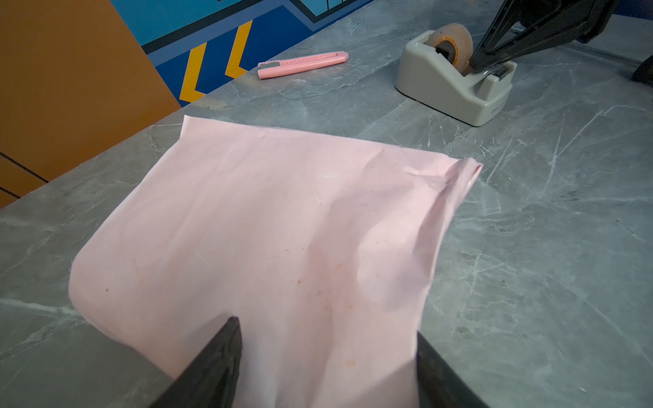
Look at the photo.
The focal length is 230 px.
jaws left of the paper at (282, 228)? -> nope
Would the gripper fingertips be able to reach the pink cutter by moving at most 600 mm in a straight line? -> yep
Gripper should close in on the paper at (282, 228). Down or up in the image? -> up
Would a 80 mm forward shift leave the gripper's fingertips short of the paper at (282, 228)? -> nope
